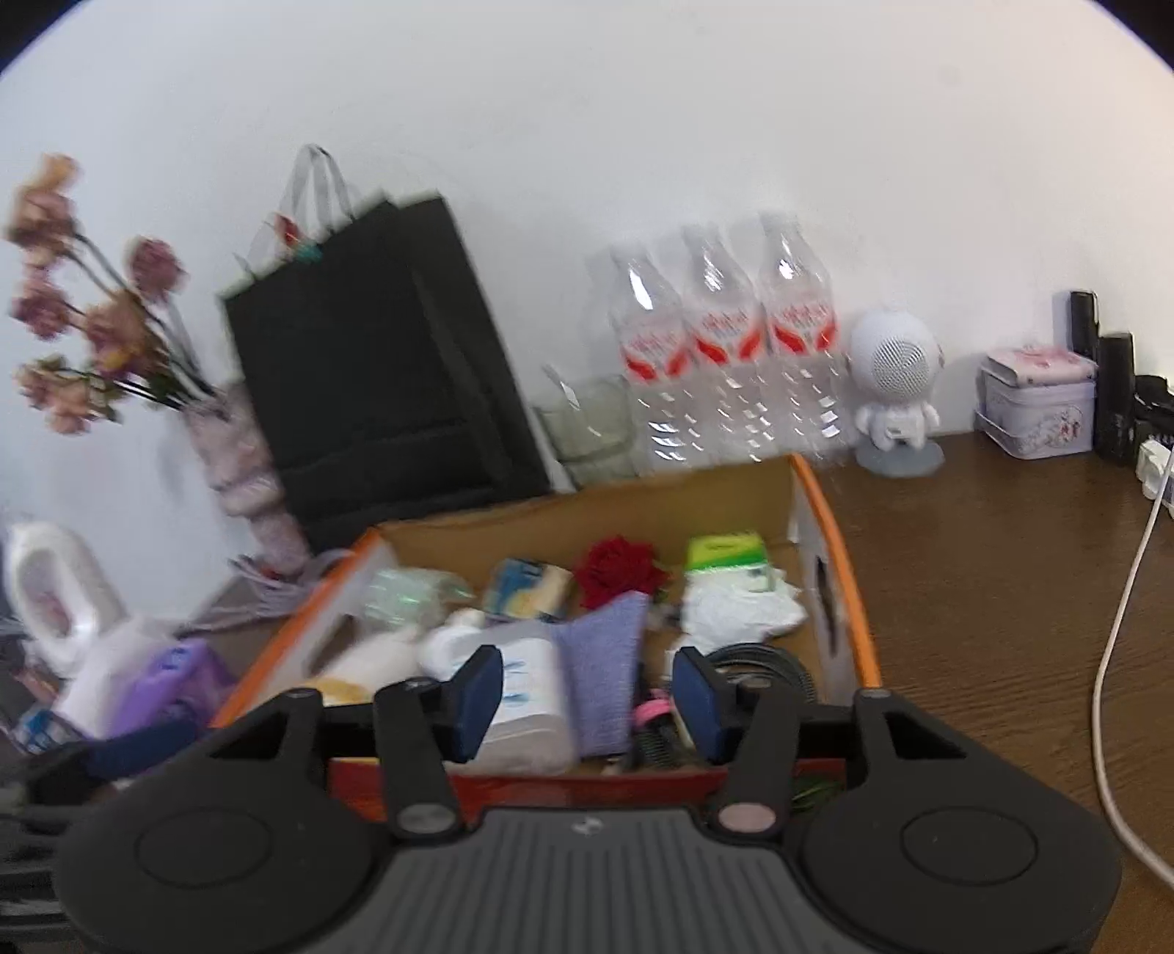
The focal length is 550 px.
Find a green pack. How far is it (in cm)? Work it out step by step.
Position in the image: (723, 551)
Edges: (687, 555), (764, 547)
Size in pixels = √((764 - 687)² + (555 - 547)²) = 77 px
Real size ≈ 5.0 cm
Depth = focal length · real size / size in pixels = 550 · 5.0 / 77 = 35.7 cm
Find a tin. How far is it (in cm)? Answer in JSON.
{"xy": [1039, 404], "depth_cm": 33.3}
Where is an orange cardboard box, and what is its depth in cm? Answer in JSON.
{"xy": [830, 558], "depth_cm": 24.6}
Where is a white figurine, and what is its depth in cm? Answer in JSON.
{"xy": [896, 382], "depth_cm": 37.4}
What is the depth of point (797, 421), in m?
0.436
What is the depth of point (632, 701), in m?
0.260
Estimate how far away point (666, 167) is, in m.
0.387
